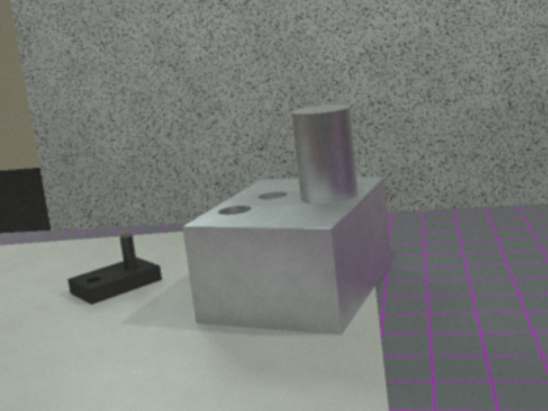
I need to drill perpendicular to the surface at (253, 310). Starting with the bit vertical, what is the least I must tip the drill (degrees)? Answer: ~90 degrees
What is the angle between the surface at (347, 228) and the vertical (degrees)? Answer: ~0 degrees
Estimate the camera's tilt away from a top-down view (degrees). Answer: ~76 degrees
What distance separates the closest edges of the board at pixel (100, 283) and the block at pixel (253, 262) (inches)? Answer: ~3.0in
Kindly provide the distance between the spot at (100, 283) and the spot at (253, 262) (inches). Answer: ~6.5in
